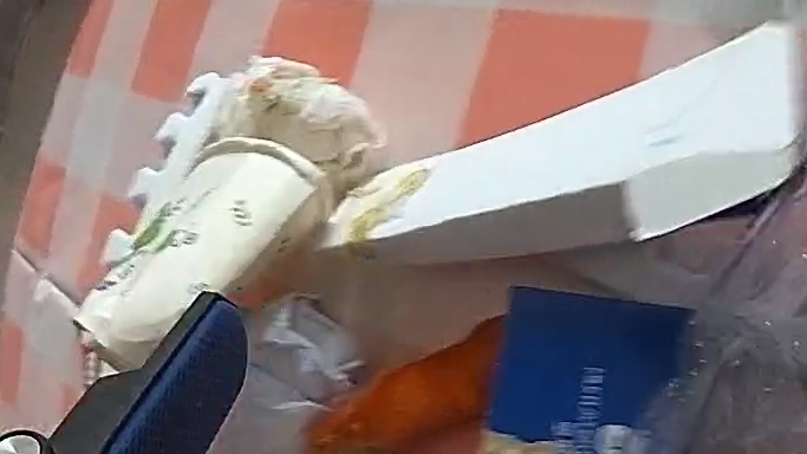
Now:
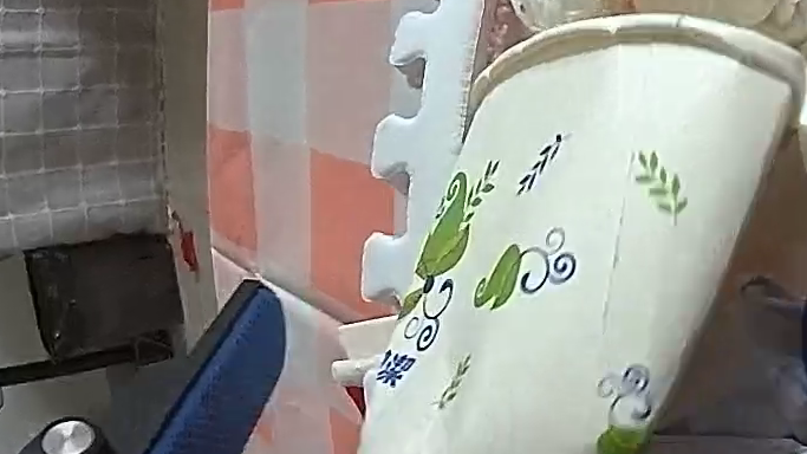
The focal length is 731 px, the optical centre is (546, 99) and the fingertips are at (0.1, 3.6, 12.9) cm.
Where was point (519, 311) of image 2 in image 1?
[167, 255]
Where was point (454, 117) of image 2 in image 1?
[179, 176]
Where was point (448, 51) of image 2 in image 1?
[189, 141]
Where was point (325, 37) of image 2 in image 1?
[131, 116]
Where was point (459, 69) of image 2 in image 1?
[191, 151]
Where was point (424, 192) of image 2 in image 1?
[151, 209]
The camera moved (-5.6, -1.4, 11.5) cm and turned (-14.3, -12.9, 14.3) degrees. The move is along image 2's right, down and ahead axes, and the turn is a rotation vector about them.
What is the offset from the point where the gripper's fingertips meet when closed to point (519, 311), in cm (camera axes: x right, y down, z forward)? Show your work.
Same point in image 1: (167, 255)
Lens distortion: too large to triangulate
Depth by eye ≈ 9.6 cm
Right of the camera = (x − centre x) × depth ÷ focal length = (519 − 546) × 9.6 ÷ 731 = -0.4 cm
Down from the camera = (y − centre y) × depth ÷ focal length = (311 − 99) × 9.6 ÷ 731 = 2.8 cm
From the fingertips = (right, down, depth) − fingertips = (-0.4, 2.8, 9.6) − (0.1, 3.6, 12.9) = (-0.5, -0.8, -3.3) cm
Would closing now pinch that exact spot? maybe
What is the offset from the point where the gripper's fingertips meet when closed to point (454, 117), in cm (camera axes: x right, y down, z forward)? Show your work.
Same point in image 1: (179, 176)
Lens distortion: too large to triangulate
Depth by eye ≈ 15.6 cm
Right of the camera = (x − centre x) × depth ÷ focal length = (454 − 546) × 15.6 ÷ 731 = -2.0 cm
Down from the camera = (y − centre y) × depth ÷ focal length = (117 − 99) × 15.6 ÷ 731 = 0.4 cm
From the fingertips = (right, down, depth) − fingertips = (-2.0, 0.4, 15.6) − (0.1, 3.6, 12.9) = (-2.1, -3.2, 2.7) cm
Would closing now pinch that exact spot? no
